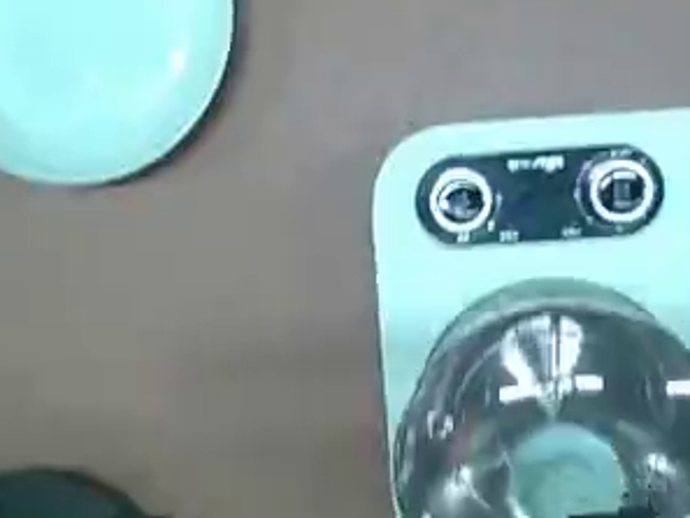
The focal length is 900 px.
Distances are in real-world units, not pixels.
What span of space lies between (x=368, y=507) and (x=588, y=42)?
1.041 feet

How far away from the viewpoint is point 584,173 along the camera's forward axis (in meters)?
0.476

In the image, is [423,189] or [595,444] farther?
[423,189]

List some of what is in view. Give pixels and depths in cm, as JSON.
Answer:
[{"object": "knob panel", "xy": [540, 193], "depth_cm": 48.2}, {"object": "pot", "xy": [563, 458], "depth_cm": 38.0}]

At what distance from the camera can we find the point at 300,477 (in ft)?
1.887

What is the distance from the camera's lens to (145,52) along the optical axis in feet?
1.842

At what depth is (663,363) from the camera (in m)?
0.381

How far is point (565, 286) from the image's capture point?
446 millimetres

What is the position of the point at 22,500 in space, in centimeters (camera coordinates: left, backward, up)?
(20.5, -59.8, -15.5)

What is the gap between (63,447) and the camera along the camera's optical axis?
0.598 metres

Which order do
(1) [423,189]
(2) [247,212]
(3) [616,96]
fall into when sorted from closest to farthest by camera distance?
1. (1) [423,189]
2. (3) [616,96]
3. (2) [247,212]

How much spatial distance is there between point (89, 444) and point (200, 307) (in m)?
0.117

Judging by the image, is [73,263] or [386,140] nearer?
[386,140]

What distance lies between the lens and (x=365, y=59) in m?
0.547

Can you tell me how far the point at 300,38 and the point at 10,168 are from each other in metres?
0.193

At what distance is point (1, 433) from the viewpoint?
60.3 cm

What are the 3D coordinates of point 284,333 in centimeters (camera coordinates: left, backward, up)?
(3.7, -56.9, -4.6)

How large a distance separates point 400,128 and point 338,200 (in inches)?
2.31
